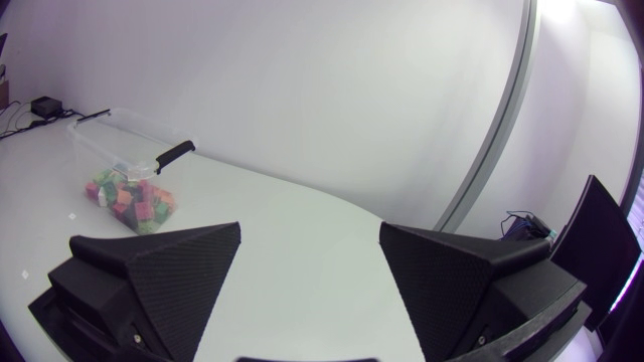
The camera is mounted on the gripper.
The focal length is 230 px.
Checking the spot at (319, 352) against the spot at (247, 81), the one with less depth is the spot at (319, 352).
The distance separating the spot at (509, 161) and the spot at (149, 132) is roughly 135.4 centimeters.
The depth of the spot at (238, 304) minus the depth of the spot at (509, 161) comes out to -46.4 centimeters.
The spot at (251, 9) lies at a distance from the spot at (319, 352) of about 84.4 centimeters.
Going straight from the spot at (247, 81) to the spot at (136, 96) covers 44.2 centimeters.
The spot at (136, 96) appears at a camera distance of 61.9 centimeters.
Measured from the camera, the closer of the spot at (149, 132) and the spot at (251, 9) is the spot at (149, 132).
